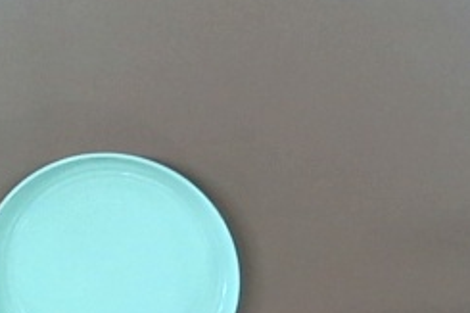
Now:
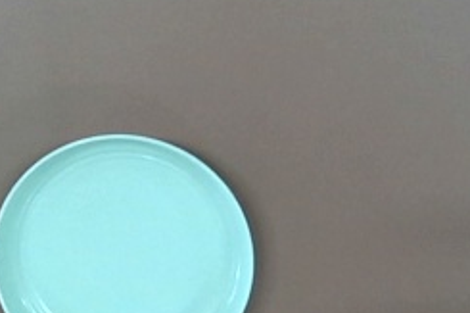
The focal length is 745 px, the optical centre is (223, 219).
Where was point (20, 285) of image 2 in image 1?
[6, 304]
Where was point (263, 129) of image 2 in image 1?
[247, 145]
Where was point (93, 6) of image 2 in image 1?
[75, 26]
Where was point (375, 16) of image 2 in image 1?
[355, 32]
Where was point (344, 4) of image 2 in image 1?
[325, 21]
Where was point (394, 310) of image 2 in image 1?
out of view
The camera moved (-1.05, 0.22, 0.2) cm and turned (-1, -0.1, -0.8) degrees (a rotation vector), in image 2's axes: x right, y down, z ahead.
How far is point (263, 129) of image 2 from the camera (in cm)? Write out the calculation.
In image 1: (247, 145)
Lens distortion: small
Corrected for the turn = (247, 145) rotated by (1, 0.1, 0.8) degrees = (249, 132)
Disparity in x = 249 - 263 = -14 px
Pixels from centre = 249 - 223 = 26 px
Depth = (focal length * move right - pixels from centre * move ahead) / disparity = (745 * (-1.05) - 26 * 0.2) / (-14) = (-782.25 - 5.2) / (-14) = -787.45 / (-14) = 56.2 cm
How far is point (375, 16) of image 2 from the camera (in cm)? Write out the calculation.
In image 1: (355, 32)
Lens distortion: small
Corrected for the turn = (355, 32) rotated by (1, 0.1, 0.8) degrees = (360, 20)
Disparity in x = 360 - 375 = -15 px
Pixels from centre = 360 - 223 = 137 px
Depth = (focal length * move right - pixels from centre * move ahead) / disparity = (745 * (-1.05) - 137 * 0.2) / (-15) = (-782.25 - 27.4) / (-15) = -809.65 / (-15) = 54.0 cm
